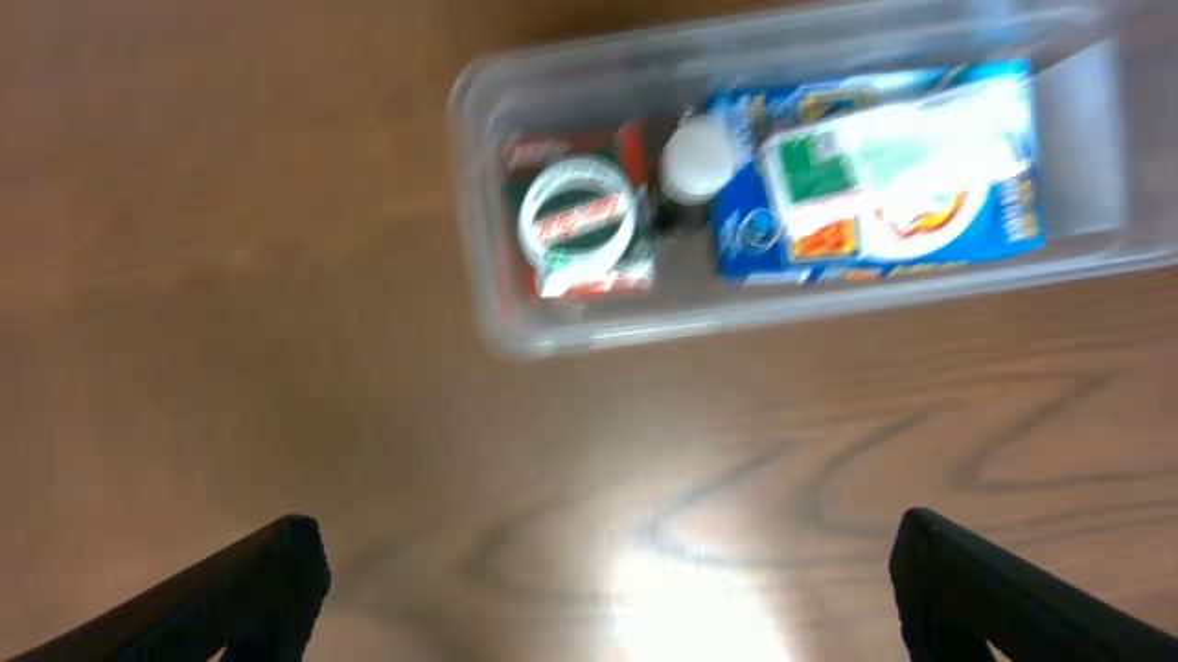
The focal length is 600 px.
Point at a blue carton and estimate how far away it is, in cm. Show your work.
Position in the image: (880, 190)
Edge pixels: (864, 76), (883, 276)
Size in pixels = √((883 - 864)² + (276 - 76)²) = 201 px
Actual size ≈ 10.8 cm
Distance = focal length · actual size / size in pixels = 600 · 10.8 / 201 = 32.2 cm
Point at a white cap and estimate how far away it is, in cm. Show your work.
Position in the image: (696, 164)
Edge pixels: (696, 116), (696, 203)
Size in pixels = 203 - 116 = 87 px
Actual size ≈ 3.5 cm
Distance = focal length · actual size / size in pixels = 600 · 3.5 / 87 = 24.1 cm
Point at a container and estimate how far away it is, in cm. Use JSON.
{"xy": [1097, 45], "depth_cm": 34.1}
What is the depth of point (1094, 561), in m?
0.35
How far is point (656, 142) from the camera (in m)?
0.34
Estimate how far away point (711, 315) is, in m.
0.36
